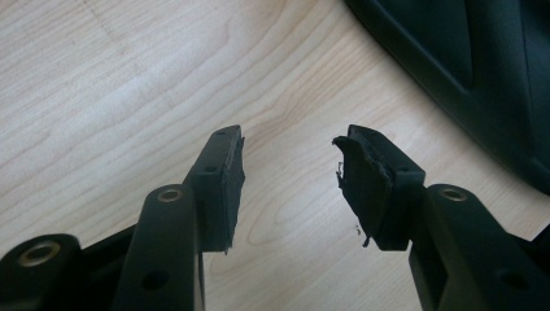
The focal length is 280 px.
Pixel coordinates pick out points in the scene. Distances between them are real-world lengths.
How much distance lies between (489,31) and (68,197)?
0.27 m

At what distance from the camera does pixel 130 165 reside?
0.582 feet

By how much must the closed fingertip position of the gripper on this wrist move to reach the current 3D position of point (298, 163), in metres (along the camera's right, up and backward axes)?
(0.011, -0.010, -0.083)

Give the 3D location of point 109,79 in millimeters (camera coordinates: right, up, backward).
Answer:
(-107, 49, -180)

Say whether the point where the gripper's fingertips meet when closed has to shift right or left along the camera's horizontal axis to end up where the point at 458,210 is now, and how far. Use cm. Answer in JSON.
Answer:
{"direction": "right", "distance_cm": 4.0}

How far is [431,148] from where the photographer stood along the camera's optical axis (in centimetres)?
20.3

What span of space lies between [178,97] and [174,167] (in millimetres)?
46

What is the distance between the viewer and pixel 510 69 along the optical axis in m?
0.16

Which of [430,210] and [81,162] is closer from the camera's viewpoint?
[430,210]

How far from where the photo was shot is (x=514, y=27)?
158 millimetres

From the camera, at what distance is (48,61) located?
0.580ft

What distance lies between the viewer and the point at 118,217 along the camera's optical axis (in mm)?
174

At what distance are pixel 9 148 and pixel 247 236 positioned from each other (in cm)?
15.5

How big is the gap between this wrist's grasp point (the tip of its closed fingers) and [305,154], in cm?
8.5

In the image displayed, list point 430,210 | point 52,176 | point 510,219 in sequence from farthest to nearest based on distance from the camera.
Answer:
point 510,219 > point 52,176 > point 430,210

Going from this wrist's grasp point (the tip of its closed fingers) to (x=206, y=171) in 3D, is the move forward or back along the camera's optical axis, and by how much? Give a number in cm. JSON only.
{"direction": "back", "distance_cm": 2.7}

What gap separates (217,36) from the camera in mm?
191

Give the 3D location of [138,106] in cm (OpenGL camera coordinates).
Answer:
(-8.8, 3.2, -18.1)

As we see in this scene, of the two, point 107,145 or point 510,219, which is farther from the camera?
point 510,219

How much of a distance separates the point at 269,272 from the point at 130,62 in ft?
0.54

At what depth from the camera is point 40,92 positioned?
0.17 meters

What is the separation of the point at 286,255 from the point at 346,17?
17.4 centimetres

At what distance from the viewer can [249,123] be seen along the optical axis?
0.620 ft

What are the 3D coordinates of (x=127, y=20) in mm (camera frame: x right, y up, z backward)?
(-98, 90, -185)

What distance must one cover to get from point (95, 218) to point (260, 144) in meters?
0.11

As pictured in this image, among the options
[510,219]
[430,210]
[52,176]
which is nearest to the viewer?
[430,210]

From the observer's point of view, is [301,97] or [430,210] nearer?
[430,210]
